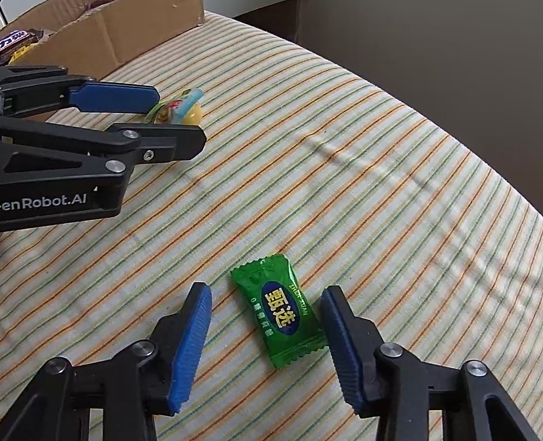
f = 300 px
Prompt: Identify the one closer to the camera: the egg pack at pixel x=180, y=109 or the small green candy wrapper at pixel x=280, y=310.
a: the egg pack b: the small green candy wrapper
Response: b

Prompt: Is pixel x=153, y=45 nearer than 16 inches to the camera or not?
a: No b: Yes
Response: b

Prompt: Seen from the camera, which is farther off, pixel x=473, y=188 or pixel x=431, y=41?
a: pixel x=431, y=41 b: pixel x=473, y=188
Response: a

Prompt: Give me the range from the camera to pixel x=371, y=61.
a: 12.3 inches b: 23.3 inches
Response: b

